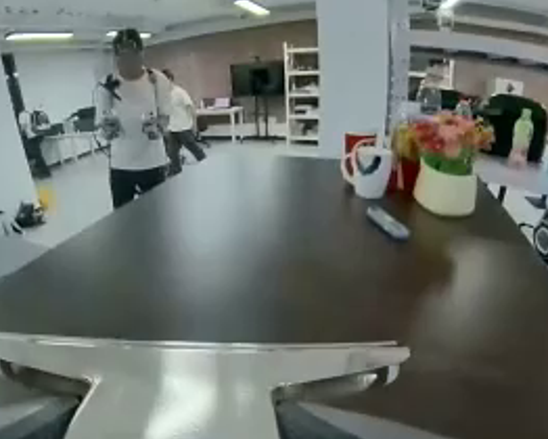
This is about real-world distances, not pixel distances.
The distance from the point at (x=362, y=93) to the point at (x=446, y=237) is 0.603 metres.
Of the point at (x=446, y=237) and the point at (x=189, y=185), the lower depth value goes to the point at (x=446, y=237).
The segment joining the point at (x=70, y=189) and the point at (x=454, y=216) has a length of 4.670 metres.
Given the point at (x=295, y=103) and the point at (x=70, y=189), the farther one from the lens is the point at (x=295, y=103).
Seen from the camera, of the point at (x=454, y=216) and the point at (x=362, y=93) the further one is the point at (x=362, y=93).
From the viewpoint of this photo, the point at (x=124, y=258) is 0.428 metres away.
